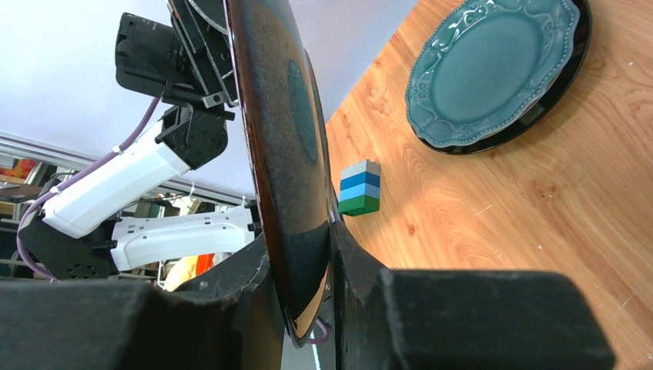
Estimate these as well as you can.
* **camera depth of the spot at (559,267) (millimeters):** 299
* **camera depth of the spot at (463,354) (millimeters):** 29
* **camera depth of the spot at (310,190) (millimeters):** 117
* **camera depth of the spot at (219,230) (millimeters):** 494
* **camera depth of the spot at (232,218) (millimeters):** 512
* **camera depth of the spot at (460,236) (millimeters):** 390
